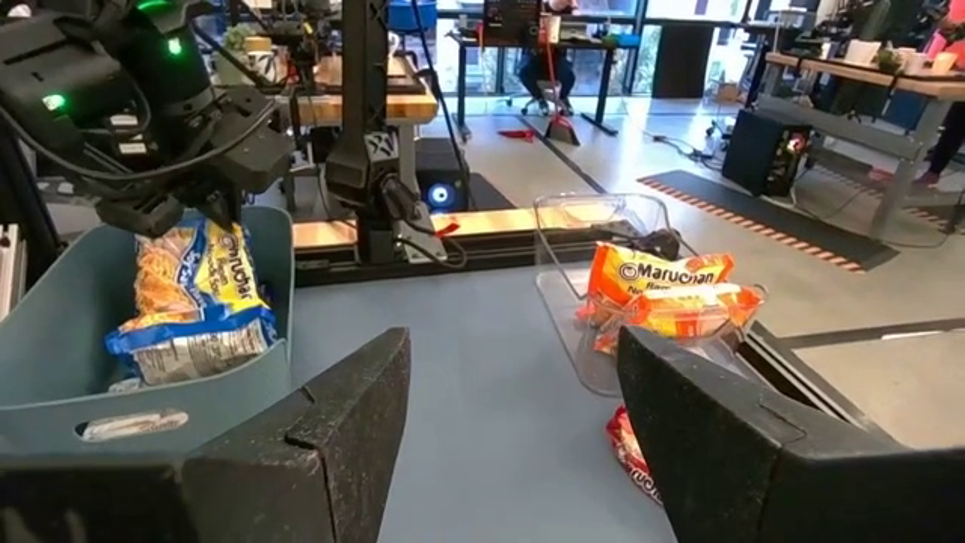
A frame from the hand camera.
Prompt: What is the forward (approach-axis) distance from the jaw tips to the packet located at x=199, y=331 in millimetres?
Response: Estimated 220 millimetres.

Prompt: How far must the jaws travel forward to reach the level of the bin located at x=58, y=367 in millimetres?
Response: Approximately 220 millimetres.

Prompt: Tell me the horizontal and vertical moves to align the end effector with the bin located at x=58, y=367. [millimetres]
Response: Move the gripper 328 millimetres left and 143 millimetres down.

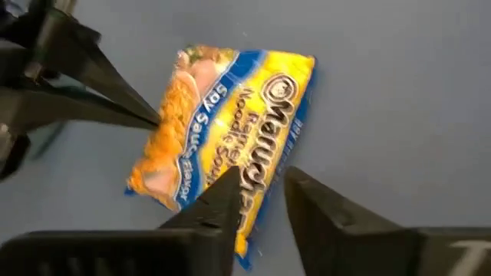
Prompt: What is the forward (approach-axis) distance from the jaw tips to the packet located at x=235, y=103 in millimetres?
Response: Estimated 59 millimetres.

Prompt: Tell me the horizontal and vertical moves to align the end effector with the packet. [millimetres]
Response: Move the gripper 16 millimetres left and 20 millimetres up.

